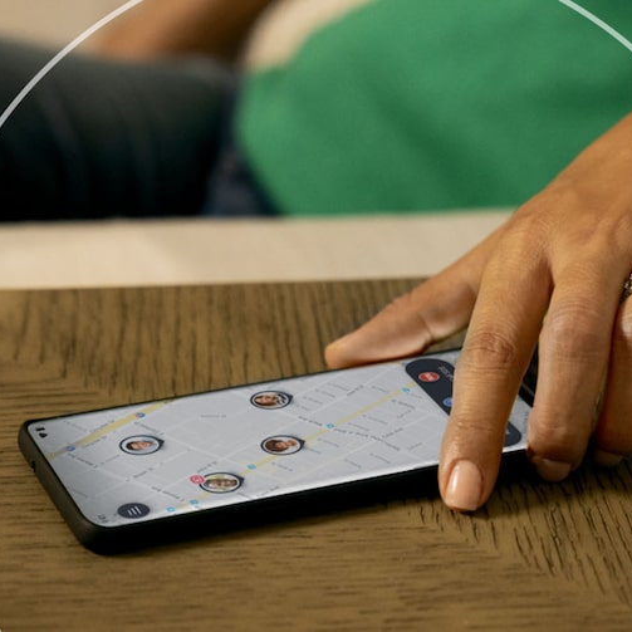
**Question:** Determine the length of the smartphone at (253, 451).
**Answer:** 14.0 cm

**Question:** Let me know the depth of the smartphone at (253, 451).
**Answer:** 52.8 cm

